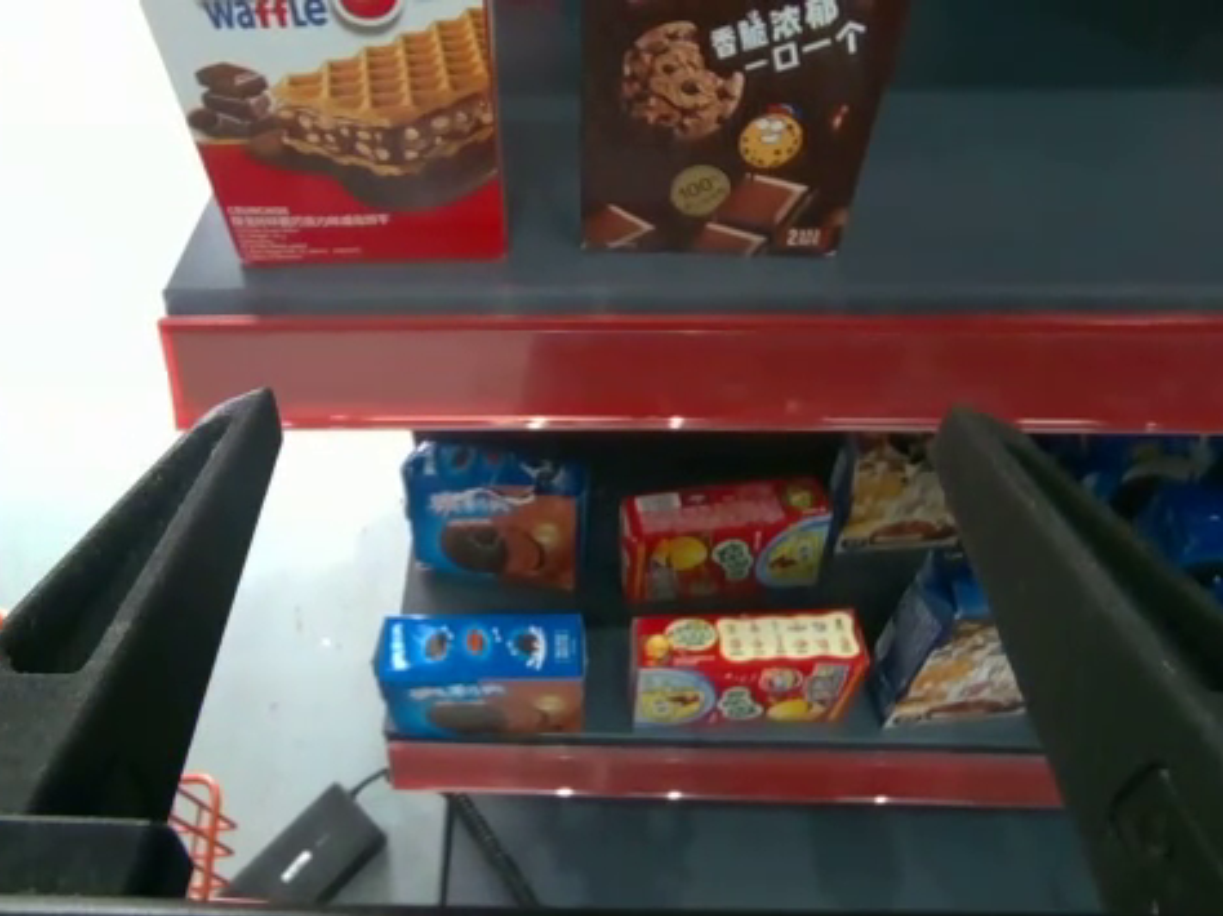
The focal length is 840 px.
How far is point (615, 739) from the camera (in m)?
0.548
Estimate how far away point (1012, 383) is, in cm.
27.6
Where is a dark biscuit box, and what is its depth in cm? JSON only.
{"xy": [731, 81], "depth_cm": 22.7}
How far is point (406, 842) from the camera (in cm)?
98.1
